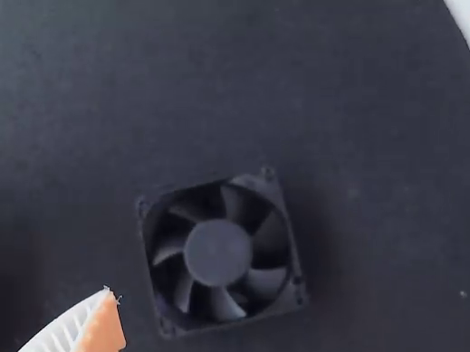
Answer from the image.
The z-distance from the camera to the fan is 30 centimeters.
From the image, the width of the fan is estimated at 9 centimeters.
